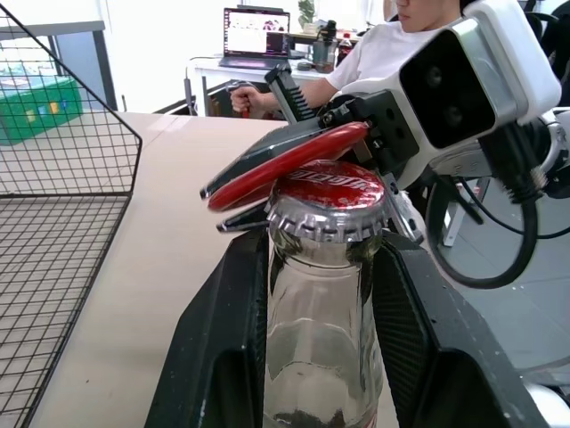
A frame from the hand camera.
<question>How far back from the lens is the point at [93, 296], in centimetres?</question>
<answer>27.6</answer>
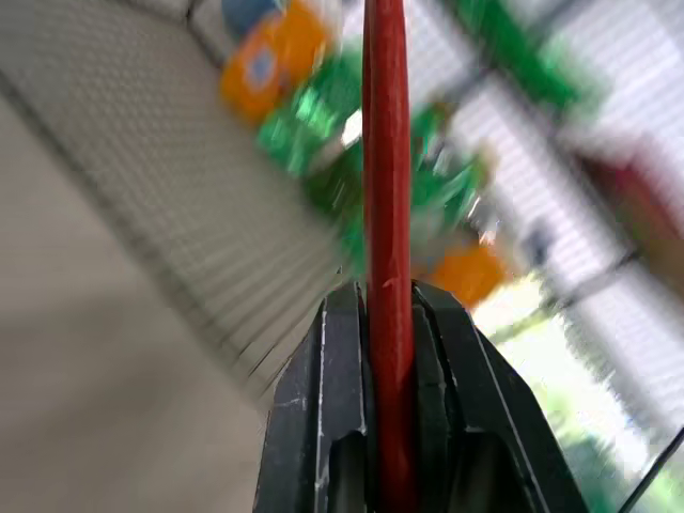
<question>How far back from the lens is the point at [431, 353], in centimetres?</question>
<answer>6.7</answer>
